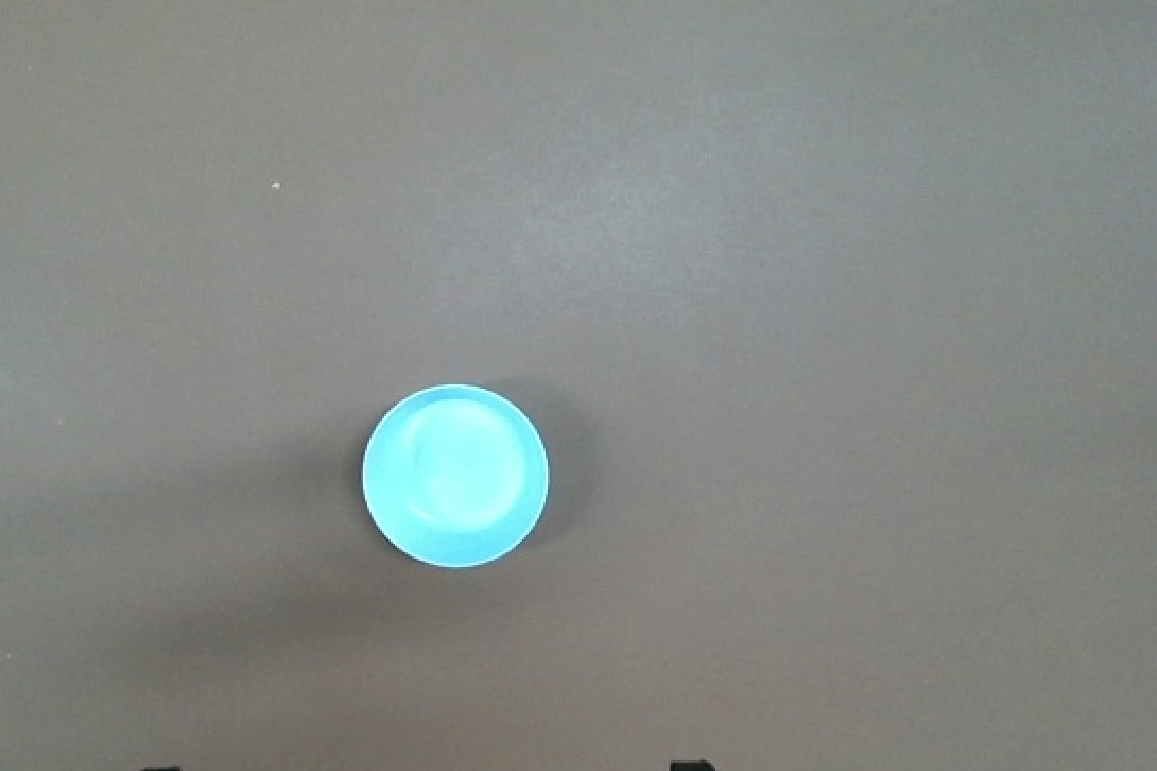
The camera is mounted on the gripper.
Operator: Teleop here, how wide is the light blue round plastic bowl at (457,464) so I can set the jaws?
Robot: About 12.6 cm.
